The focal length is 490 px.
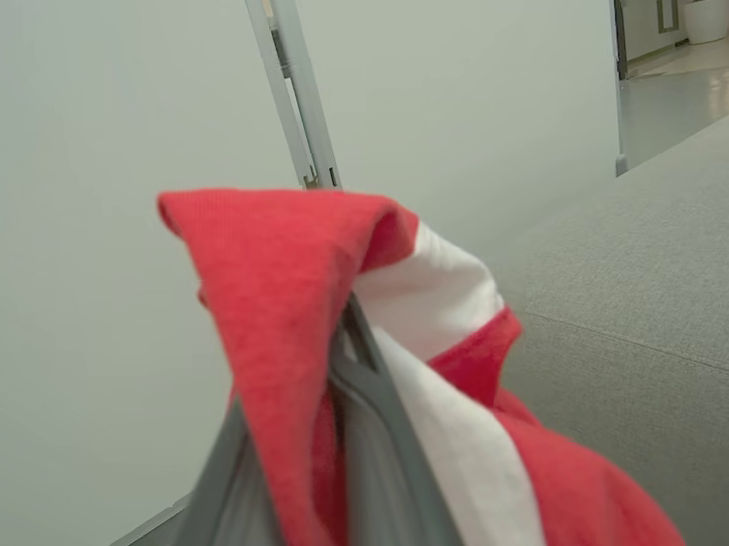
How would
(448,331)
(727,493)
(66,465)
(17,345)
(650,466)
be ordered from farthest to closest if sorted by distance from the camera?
(66,465), (17,345), (650,466), (727,493), (448,331)

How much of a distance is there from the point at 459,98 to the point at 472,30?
0.14m

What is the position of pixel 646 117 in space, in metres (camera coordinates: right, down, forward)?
(1.600, -0.893, 2.965)

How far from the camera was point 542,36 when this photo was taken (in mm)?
1137

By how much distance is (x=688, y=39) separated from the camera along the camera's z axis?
449.7cm

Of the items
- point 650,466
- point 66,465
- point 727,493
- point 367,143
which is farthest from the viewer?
point 367,143

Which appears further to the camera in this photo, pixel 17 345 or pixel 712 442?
pixel 17 345

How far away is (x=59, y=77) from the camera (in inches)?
22.83

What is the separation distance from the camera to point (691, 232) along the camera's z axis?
600 mm

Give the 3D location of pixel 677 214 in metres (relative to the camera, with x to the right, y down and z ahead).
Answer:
(0.387, -0.073, 0.651)

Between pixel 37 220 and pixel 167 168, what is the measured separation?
189 mm

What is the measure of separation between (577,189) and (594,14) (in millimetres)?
424

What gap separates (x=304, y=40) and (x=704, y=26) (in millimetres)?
4932

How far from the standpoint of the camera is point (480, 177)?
109.0 centimetres

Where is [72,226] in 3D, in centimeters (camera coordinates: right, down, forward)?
(-39.4, -6.3, 61.6)

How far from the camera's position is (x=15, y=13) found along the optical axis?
1.763ft

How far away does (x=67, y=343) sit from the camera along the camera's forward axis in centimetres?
63.1

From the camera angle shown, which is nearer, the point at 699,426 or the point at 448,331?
the point at 448,331

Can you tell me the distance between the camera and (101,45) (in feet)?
1.99

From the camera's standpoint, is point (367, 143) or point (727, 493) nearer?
point (727, 493)

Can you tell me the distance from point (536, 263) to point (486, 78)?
22.10 inches

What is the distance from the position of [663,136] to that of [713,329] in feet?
7.99

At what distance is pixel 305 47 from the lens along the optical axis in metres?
0.79
